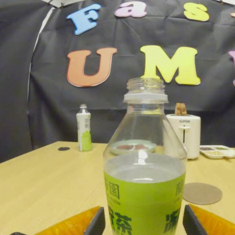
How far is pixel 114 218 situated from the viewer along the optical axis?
0.306 ft

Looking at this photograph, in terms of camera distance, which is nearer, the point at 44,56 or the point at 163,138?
the point at 163,138

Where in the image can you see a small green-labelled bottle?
[83,134]

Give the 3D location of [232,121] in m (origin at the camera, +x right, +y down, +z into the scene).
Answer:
(0.639, 0.000, 0.741)

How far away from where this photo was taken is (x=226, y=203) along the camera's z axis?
0.19m

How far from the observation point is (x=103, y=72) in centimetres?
90.0

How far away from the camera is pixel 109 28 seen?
0.92 meters

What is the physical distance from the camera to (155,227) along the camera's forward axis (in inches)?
3.14

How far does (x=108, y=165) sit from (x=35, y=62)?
41.12 inches

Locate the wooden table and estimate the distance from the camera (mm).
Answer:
(32, 196), 247 mm

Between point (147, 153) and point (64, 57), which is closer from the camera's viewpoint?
point (147, 153)

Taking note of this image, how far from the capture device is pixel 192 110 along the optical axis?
796 millimetres

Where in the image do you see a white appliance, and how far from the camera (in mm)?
(187, 134), 473 mm

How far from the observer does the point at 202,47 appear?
804 mm

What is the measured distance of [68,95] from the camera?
89.6cm

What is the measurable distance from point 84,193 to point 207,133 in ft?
2.45

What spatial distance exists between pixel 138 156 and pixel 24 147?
91.6cm

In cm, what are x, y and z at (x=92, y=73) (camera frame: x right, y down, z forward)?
(-15.1, -29.5, 90.7)

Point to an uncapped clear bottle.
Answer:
[144,211]

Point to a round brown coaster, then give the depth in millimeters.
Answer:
(203, 193), 240 millimeters

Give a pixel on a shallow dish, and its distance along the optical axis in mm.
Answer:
[218, 151], 502 mm

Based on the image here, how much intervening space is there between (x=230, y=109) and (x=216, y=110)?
0.09 meters

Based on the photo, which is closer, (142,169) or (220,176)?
(142,169)
